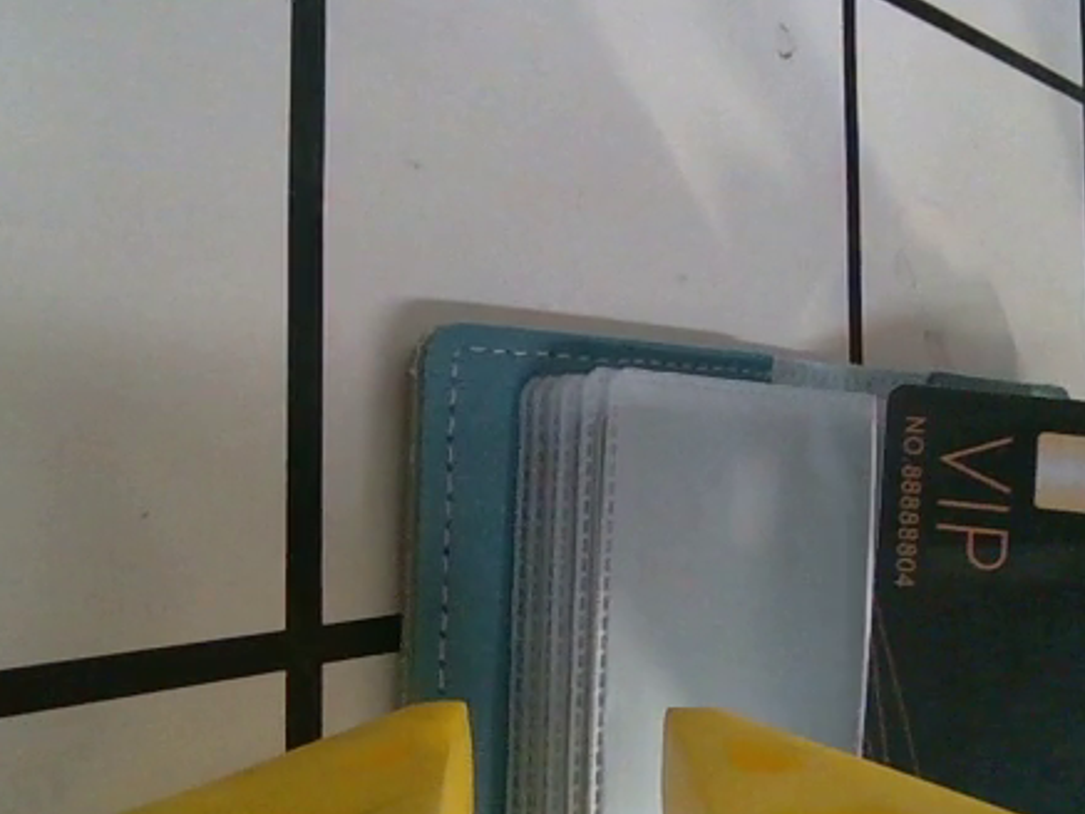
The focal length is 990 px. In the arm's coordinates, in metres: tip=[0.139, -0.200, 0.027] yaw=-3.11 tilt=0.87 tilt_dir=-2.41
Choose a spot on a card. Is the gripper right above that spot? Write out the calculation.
Card: at (1051, 539)
Spot straight below the gripper: (476, 723)
Error right in the image ~ 0.082 m
Error up in the image ~ 0.015 m
Image right, in the arm's axes = (cos(yaw), sin(yaw)) = (cos(-3.11), sin(-3.11)) = (-1.000, -0.032)
Image up, in the arm's axes = (-sin(yaw), cos(yaw)) = (0.032, -1.000)
Move = error right * image right + error up * image up = 0.082 * (-1.000, -0.032) + 0.015 * (0.032, -1.000) = (-0.082, -0.018) m
Goal = tip + move = (0.139, -0.200) + (-0.082, -0.018) = (0.057, -0.218) m
Length of the move = sqrt((-0.082)**2 + (-0.018)**2) = 0.084 m
Lined up (within 0.02 m)? 0.084 >= 0.02, so no
